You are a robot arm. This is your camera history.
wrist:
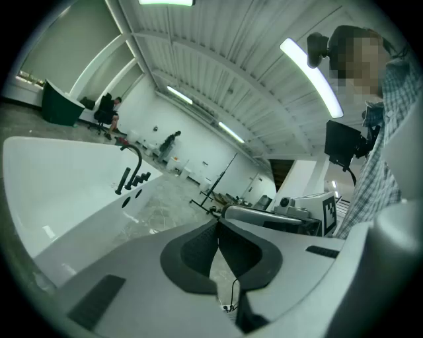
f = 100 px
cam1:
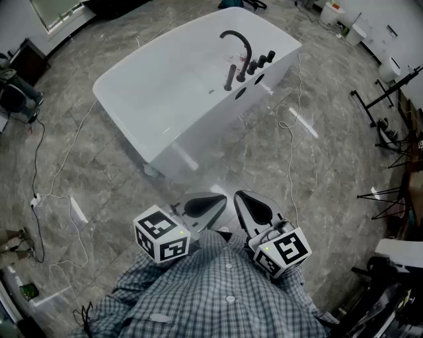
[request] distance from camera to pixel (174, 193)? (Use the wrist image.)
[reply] 2.53 m
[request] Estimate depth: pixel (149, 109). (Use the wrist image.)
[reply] 4.16 m
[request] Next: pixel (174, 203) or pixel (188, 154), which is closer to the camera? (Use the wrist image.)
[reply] Pixel (174, 203)
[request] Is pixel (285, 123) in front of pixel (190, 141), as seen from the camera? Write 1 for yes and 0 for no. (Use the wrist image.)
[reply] 1
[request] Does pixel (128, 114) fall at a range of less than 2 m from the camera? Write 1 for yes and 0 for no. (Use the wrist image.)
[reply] 0
